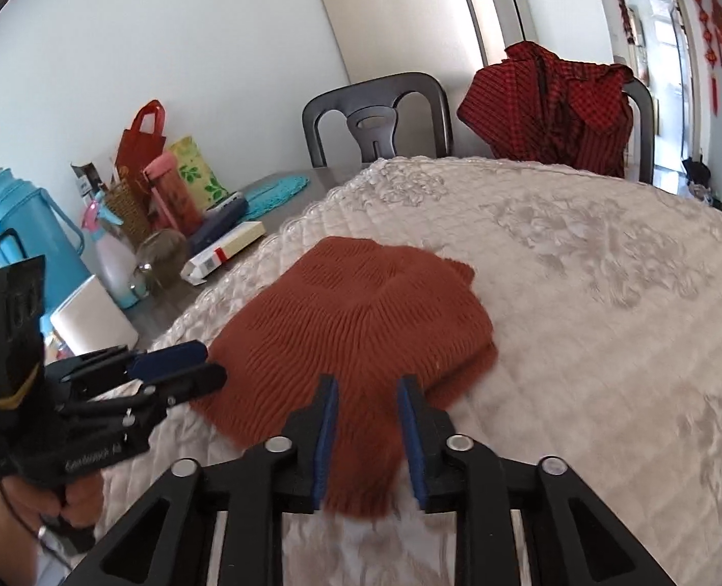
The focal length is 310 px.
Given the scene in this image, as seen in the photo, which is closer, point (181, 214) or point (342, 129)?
point (181, 214)

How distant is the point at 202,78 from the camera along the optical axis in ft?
1.986

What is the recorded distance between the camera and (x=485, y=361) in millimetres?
176

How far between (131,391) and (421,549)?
0.860 ft

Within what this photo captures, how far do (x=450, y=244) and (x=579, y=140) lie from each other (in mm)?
500

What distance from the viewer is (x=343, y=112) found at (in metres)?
0.702

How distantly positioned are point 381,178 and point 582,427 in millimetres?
458

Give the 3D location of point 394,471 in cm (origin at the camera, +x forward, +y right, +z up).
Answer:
(13.2, 1.6, -8.6)

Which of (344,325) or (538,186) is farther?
(538,186)

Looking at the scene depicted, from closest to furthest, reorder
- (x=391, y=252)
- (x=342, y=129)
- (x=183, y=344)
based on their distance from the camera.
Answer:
(x=183, y=344) < (x=391, y=252) < (x=342, y=129)

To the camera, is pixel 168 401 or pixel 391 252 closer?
pixel 168 401

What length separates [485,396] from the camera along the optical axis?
0.551ft

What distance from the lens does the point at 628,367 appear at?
0.145m

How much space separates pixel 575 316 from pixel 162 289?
1.722 feet

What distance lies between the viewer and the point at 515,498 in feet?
0.197

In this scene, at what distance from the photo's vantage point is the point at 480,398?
16.8 centimetres

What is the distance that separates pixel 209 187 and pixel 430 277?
0.661 metres

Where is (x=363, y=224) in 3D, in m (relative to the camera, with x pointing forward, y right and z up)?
(0.381, 0.002, 0.085)

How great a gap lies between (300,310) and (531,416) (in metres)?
0.163

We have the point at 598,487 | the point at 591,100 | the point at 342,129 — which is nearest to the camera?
the point at 598,487

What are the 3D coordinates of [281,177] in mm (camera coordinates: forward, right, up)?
(716, -196, 284)

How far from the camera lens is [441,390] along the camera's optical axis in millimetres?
164

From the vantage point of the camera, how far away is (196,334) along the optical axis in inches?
11.70
